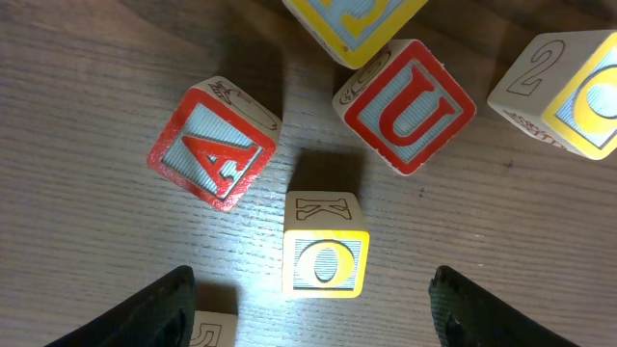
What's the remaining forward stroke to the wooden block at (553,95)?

roughly 0.023 metres

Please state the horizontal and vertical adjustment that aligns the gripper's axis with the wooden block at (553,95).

right 0.073 metres / up 0.052 metres

